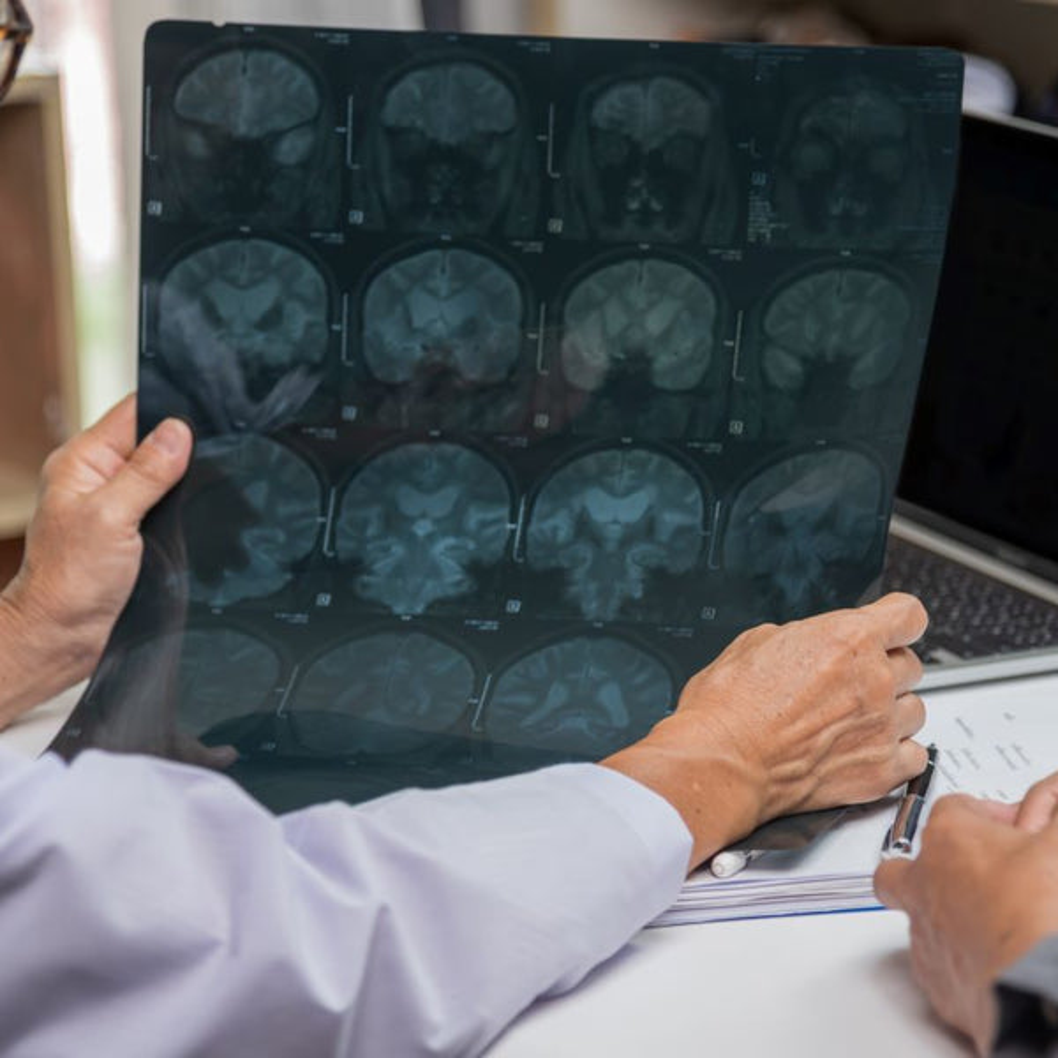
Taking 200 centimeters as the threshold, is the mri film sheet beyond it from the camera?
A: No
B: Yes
A

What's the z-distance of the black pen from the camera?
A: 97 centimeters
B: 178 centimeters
A

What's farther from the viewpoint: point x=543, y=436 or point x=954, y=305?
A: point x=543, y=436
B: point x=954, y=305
B

